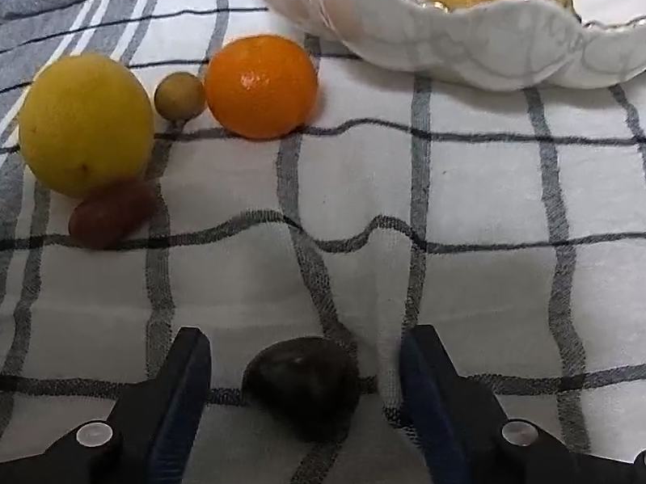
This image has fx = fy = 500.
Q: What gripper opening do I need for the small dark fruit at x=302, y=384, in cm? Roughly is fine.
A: ~3 cm
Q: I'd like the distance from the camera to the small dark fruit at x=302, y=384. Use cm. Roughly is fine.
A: ~12 cm
